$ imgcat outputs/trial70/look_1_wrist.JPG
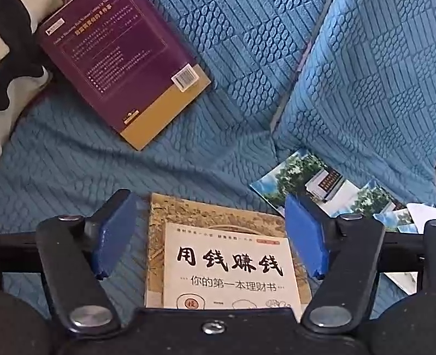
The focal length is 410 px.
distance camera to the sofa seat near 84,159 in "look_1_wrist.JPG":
51 cm
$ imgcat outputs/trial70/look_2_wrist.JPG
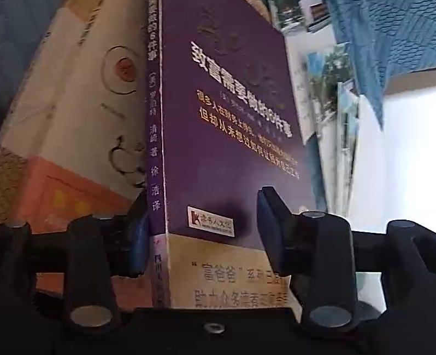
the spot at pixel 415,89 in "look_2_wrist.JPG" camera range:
77 cm
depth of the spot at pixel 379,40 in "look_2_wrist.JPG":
61 cm
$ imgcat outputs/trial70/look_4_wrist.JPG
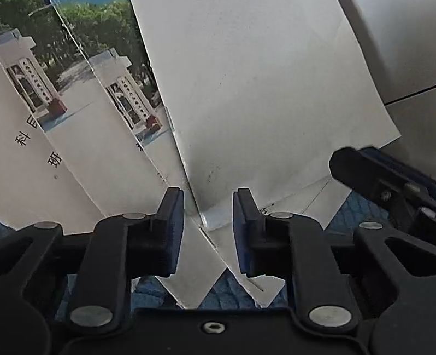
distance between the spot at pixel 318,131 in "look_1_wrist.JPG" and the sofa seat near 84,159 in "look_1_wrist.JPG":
37 cm
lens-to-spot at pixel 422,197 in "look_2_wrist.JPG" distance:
70 cm
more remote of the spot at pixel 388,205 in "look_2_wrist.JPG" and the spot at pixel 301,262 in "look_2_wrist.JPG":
The spot at pixel 388,205 in "look_2_wrist.JPG"
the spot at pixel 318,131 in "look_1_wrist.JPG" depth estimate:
66 cm
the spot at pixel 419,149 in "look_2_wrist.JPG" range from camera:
73 cm
